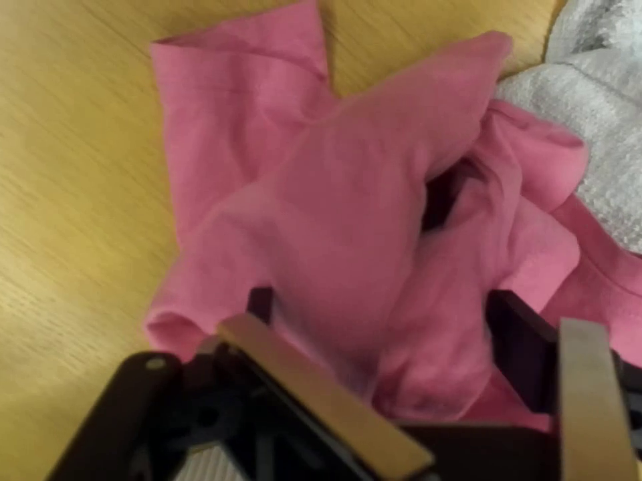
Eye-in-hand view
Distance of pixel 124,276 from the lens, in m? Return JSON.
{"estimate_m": 0.251}
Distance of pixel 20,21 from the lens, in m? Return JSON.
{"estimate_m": 0.218}
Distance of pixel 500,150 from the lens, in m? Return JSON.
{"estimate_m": 0.186}
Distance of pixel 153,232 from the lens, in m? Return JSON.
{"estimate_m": 0.245}
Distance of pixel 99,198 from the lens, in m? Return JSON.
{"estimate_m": 0.240}
